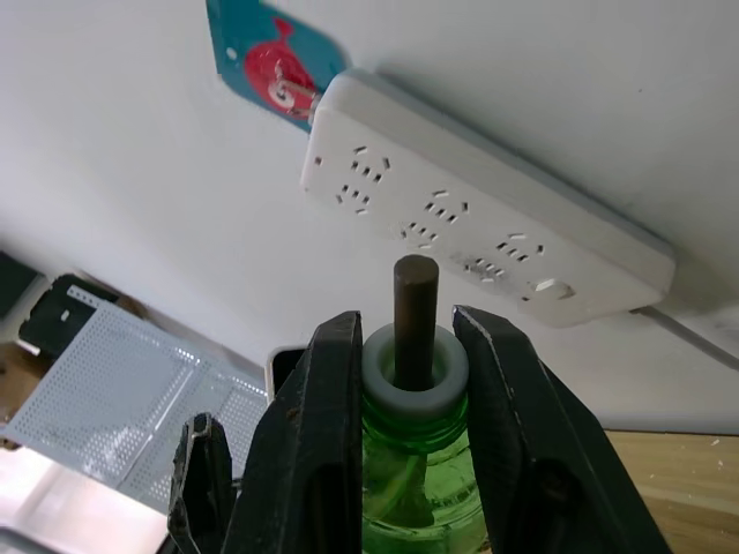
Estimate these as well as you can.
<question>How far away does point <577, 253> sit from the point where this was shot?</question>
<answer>8 in</answer>
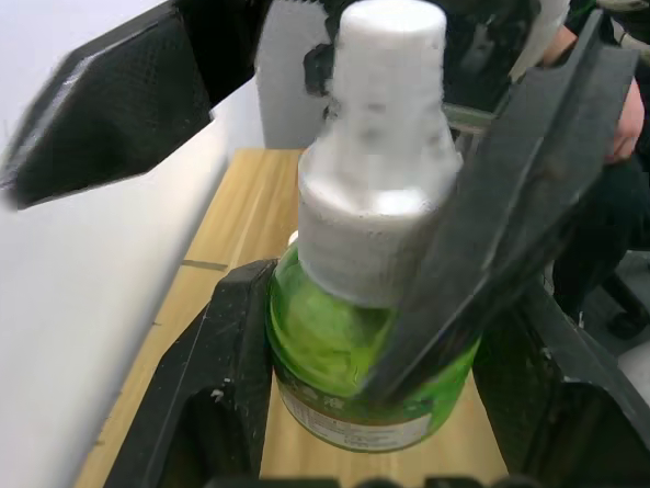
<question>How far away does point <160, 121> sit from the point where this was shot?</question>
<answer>3 in</answer>
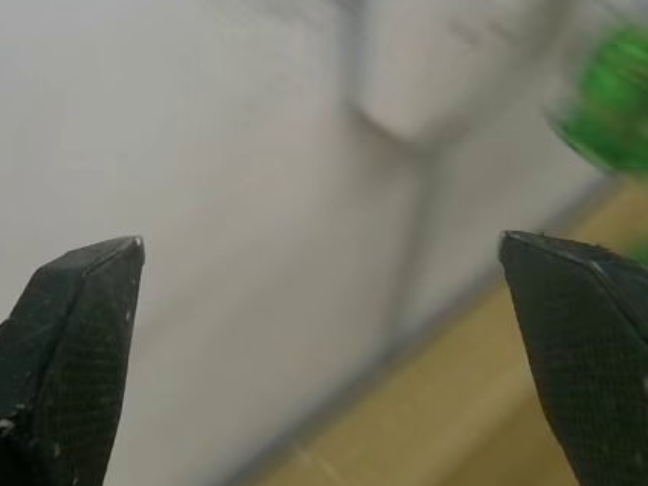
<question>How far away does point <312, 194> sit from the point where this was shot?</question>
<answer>9 in</answer>
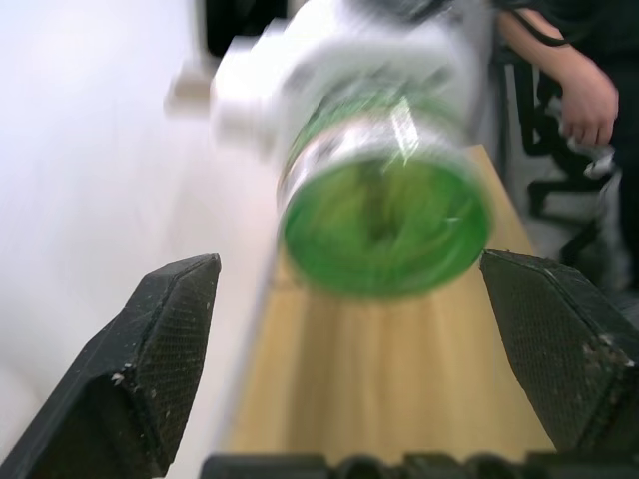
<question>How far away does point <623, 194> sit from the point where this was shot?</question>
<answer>33 in</answer>
